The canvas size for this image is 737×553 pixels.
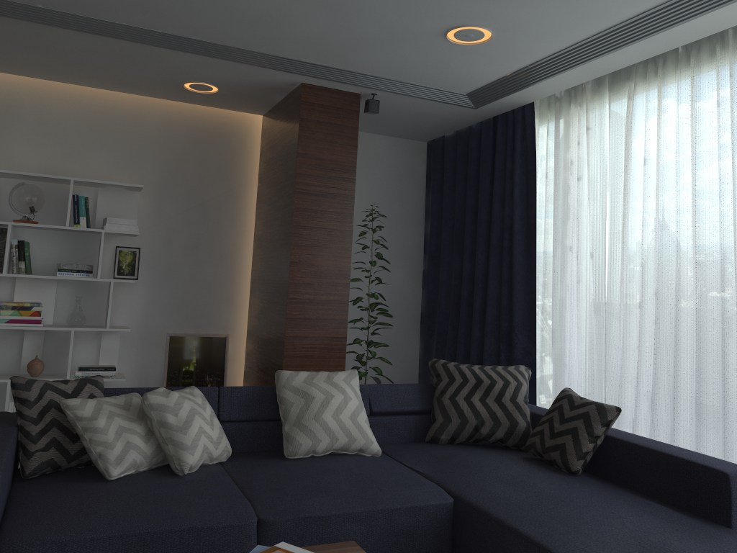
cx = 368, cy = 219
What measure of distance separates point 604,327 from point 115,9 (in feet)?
11.1

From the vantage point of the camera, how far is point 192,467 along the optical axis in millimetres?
2666

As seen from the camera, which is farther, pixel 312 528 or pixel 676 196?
pixel 676 196

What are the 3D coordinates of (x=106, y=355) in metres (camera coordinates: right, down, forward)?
(-2.00, 1.04, 4.86)

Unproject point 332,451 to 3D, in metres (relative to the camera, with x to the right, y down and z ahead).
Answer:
(-0.17, 1.11, 3.06)

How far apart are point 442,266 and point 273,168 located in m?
1.73

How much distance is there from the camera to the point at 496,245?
16.2 feet

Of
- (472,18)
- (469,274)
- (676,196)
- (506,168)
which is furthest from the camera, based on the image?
(469,274)

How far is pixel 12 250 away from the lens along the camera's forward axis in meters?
4.49

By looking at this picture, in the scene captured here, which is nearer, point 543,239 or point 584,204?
point 584,204

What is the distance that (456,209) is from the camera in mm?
5463

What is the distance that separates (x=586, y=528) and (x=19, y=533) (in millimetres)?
1915

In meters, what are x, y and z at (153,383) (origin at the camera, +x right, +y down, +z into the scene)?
(-1.69, 1.29, 5.02)

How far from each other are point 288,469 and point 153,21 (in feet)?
8.15

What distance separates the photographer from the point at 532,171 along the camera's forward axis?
464 centimetres

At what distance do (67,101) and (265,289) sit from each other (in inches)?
83.1

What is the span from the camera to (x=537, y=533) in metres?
2.25

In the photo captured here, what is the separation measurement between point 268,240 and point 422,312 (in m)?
1.75

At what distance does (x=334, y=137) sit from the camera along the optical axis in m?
4.55

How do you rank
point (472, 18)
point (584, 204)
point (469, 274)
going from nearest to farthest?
point (472, 18) < point (584, 204) < point (469, 274)

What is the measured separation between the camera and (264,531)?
7.50 ft

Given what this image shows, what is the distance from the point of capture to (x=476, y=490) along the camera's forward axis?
266 centimetres

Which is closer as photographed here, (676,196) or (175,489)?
(175,489)
